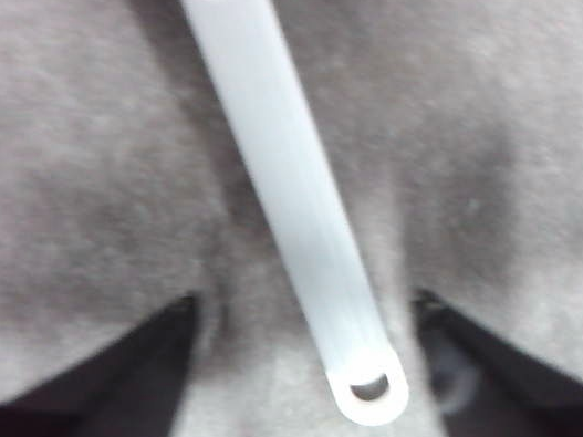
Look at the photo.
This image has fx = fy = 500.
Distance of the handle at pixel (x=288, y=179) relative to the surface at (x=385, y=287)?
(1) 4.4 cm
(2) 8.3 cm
1
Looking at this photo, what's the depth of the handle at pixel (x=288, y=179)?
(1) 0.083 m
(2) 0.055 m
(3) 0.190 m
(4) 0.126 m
4
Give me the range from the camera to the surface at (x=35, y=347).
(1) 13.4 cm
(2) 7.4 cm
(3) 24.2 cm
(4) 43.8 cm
1
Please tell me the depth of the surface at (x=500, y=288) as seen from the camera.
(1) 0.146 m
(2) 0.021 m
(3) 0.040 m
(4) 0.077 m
1
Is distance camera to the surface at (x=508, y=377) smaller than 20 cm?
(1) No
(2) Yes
2
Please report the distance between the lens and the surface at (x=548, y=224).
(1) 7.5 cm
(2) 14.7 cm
2
